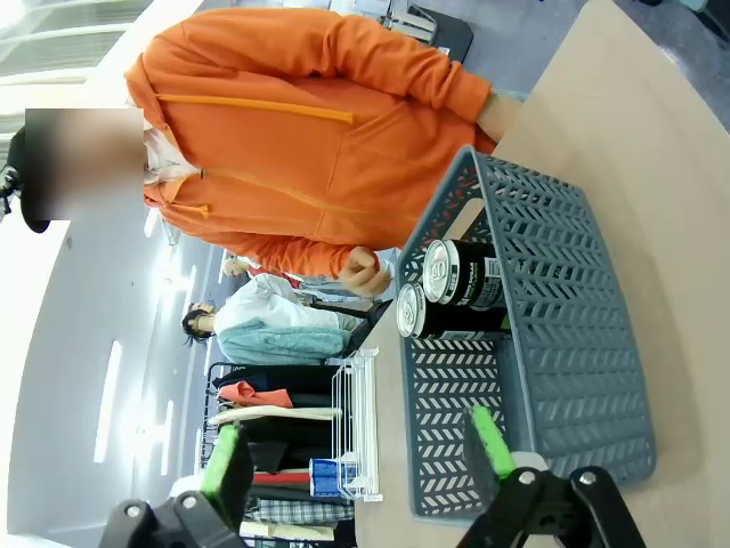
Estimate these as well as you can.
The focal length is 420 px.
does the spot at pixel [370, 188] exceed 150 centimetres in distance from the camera no
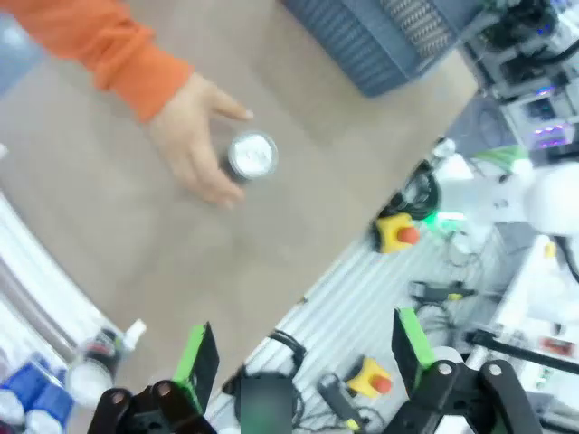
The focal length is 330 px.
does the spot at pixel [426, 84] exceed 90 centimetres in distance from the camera no
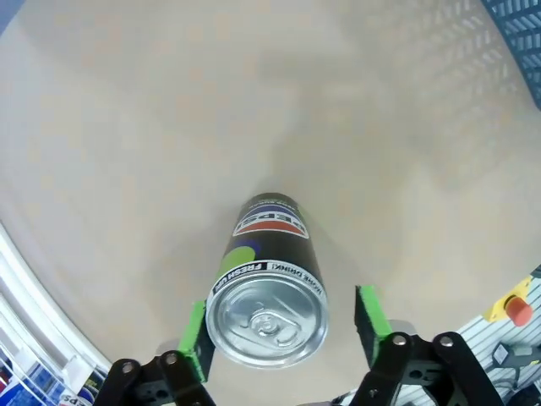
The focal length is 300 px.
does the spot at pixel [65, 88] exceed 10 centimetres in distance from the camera yes
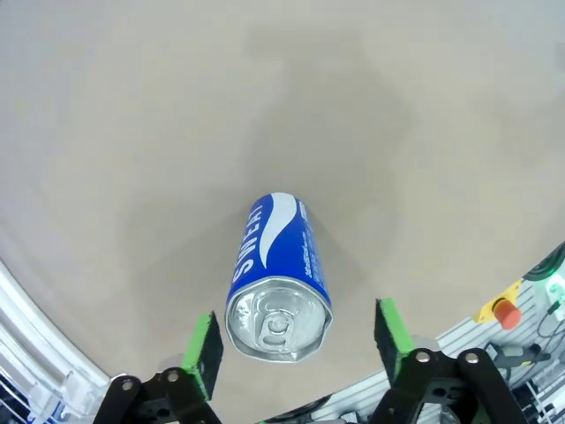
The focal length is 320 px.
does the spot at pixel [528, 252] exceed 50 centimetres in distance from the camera no
